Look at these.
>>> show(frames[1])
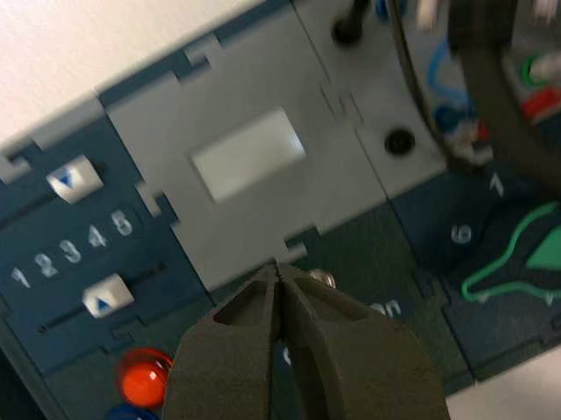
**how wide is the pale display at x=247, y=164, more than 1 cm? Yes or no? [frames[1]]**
yes

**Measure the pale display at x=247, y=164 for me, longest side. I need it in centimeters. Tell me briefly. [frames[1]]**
4.9 cm, roughly.

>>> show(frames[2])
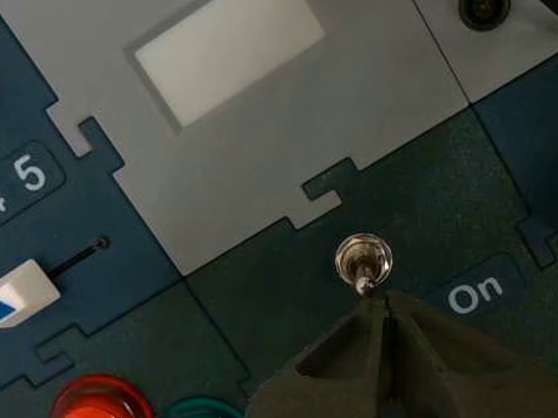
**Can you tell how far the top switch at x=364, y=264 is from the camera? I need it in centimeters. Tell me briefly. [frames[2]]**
16.1 cm from the camera.

